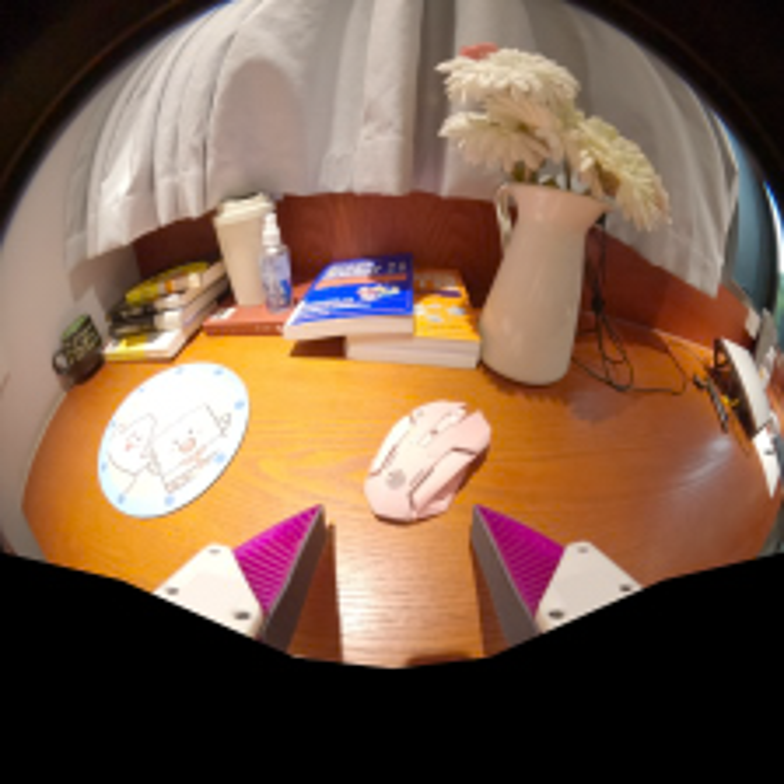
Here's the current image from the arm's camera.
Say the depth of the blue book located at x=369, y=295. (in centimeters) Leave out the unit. 35.3
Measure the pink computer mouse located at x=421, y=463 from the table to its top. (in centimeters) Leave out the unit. 3.8
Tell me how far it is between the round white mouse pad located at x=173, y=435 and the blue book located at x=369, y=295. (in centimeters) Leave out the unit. 27.4
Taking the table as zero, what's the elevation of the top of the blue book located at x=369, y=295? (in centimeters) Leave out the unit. 6.1
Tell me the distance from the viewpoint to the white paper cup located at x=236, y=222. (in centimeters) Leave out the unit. 31.1
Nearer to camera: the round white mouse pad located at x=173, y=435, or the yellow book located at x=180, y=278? round white mouse pad
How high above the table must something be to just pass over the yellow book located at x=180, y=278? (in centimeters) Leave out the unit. 9.6
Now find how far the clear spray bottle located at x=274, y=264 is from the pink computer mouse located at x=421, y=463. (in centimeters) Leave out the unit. 30.1
